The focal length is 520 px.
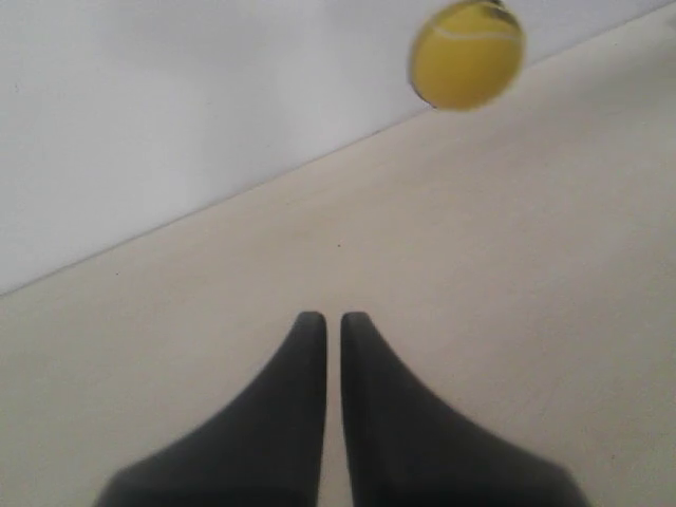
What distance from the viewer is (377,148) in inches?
23.01

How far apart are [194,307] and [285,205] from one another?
0.146m

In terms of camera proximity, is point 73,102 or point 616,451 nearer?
point 616,451

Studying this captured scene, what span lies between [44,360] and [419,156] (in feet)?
1.296

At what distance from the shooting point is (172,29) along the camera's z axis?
424mm

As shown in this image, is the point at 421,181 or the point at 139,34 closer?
the point at 139,34

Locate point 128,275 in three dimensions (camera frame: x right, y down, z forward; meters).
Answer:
(-0.193, 0.042, 0.486)

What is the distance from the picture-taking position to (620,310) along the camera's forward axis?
1.191ft

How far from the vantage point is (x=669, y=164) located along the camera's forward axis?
47.4 cm

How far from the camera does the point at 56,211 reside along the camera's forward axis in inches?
18.38

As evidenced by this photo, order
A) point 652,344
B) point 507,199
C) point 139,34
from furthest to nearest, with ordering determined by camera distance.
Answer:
point 507,199 → point 139,34 → point 652,344

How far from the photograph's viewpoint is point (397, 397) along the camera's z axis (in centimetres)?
7.5

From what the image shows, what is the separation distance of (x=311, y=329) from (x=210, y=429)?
0.119 feet

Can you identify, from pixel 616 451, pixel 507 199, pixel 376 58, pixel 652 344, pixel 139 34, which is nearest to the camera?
pixel 616 451

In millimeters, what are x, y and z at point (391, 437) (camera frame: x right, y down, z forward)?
(7, 25, 62)

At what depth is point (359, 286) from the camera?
0.421 meters

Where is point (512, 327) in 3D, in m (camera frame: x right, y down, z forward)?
(0.124, 0.068, 0.365)

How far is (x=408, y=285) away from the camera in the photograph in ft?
1.354

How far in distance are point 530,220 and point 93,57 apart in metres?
0.379

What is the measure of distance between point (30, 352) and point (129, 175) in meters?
0.169

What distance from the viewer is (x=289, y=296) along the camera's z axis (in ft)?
1.400

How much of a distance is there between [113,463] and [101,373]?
8.1 cm

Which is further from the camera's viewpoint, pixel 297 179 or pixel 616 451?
pixel 297 179
